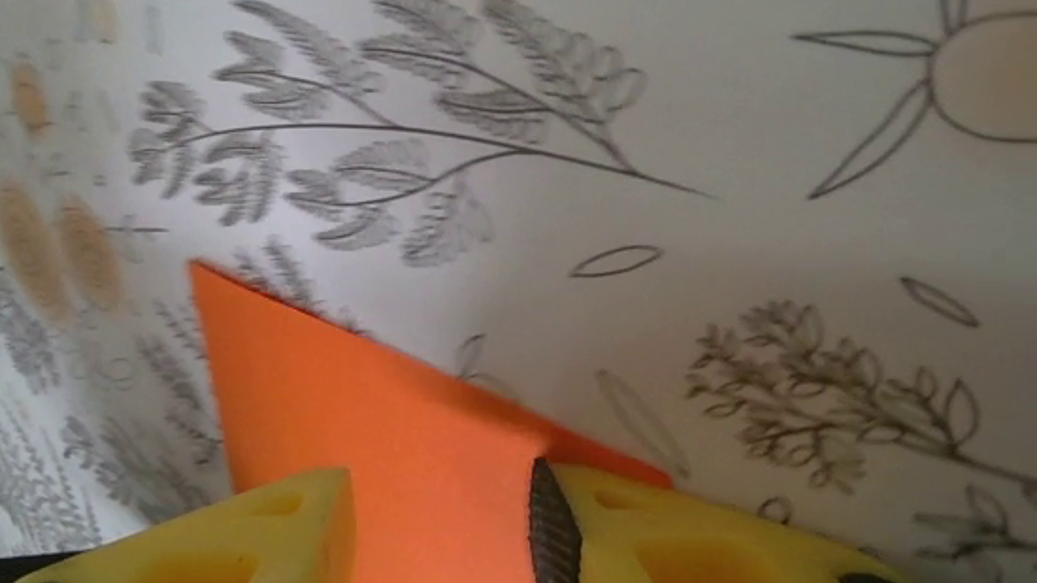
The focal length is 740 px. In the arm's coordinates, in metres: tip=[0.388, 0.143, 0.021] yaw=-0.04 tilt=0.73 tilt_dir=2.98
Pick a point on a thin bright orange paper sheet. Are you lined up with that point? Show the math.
Thin bright orange paper sheet: at (440, 453)
Where the gripper would land if lowered vertically: (489, 463)
Error right in the picture ≈ -0.009 m
Error up in the picture ≈ -0.003 m
Picture right, in the arm's axes = (cos(yaw), sin(yaw)) = (cos(-0.04), sin(-0.04)) = (0.999, -0.040)
Picture up, in the arm's axes = (-sin(yaw), cos(yaw)) = (0.040, 0.999)
Move = error right × picture right + error up × picture up = -0.009 × (0.999, -0.040) + (-0.003) × (0.040, 0.999) = (-0.009, -0.003) m
Target = tip + move = (0.388, 0.143) + (-0.009, -0.003) = (0.379, 0.140) m
Length of the move = √((-0.009)² + (-0.003)²) = 0.009 m
Lined up (within 0.02 m)? 0.009 < 0.02, so yes
